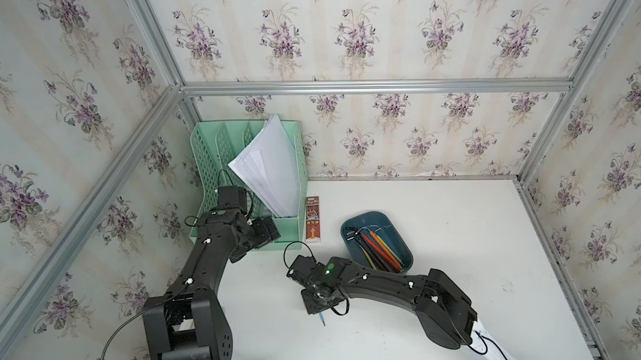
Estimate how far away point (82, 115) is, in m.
0.654
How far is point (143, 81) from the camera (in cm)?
82.8
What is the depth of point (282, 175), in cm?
96.0
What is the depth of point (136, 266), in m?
0.802
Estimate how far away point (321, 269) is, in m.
0.723
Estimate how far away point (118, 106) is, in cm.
74.5
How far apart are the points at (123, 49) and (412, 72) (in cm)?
76.2
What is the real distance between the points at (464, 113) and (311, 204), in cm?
62.0
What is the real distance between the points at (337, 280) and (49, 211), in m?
0.550
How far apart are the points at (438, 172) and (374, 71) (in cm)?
48.9
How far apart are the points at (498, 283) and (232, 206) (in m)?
0.772
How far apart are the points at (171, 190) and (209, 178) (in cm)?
15.5
